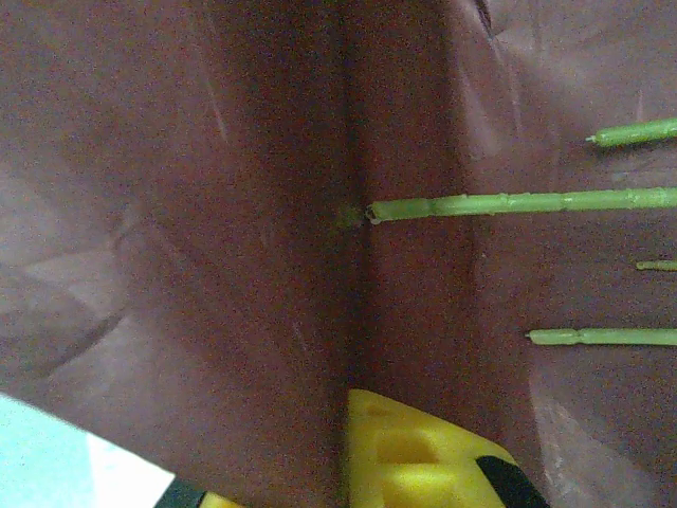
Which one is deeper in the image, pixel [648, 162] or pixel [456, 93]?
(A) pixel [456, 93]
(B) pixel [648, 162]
(A) pixel [456, 93]
